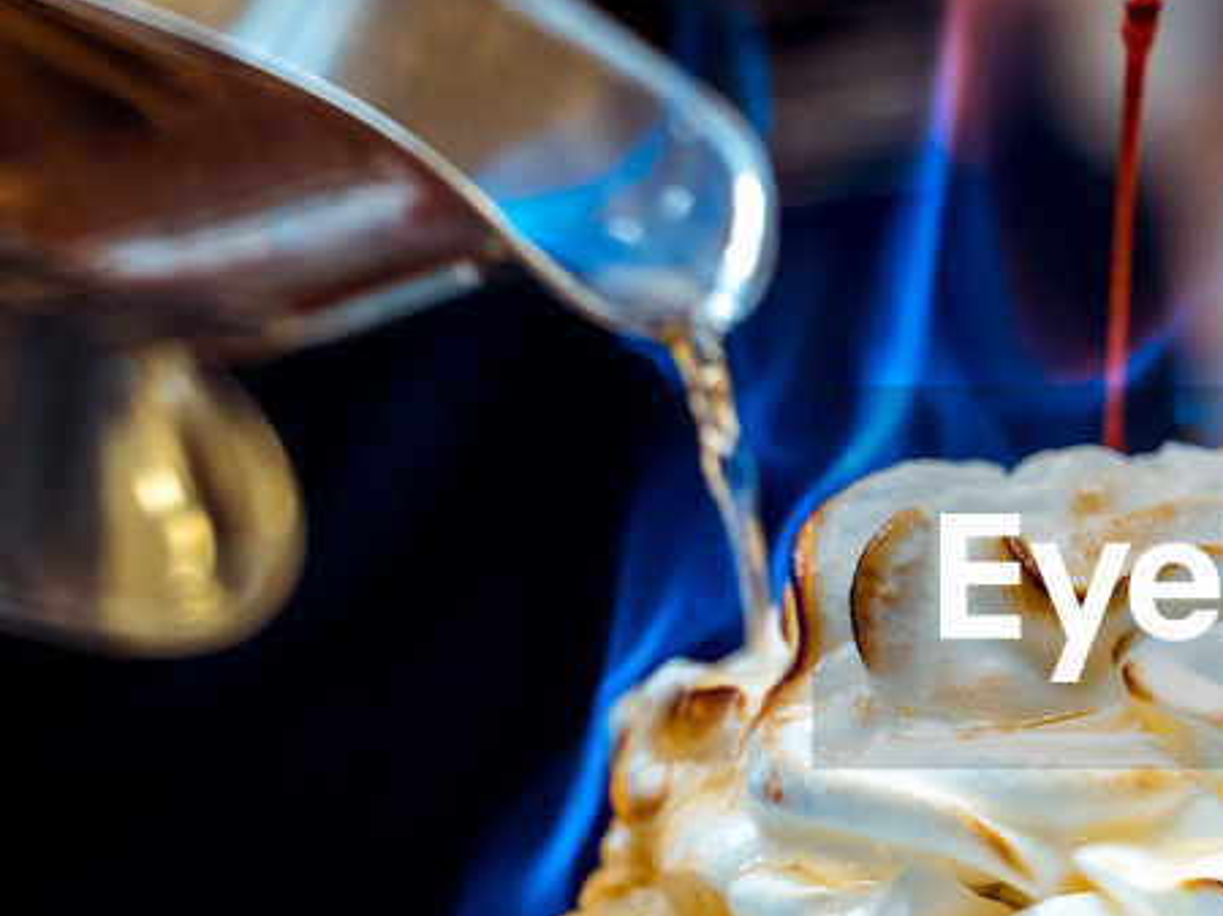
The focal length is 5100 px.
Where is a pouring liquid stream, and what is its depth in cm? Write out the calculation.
Pixel: (727, 468)
Opposite edges: (691, 324), (767, 648)
Size in the image = sqrt((767 - 691)^2 + (648 - 324)^2) = 333 px
Physical size: about 3.1 cm
Depth = focal length * physical size / size in the image = 5100 * 3.1 / 333 = 47.5 cm
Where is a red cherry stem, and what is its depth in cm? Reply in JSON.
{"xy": [1126, 207], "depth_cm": 44.3}
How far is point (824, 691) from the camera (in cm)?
43.0
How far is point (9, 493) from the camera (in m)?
0.566
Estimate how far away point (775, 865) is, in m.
0.418
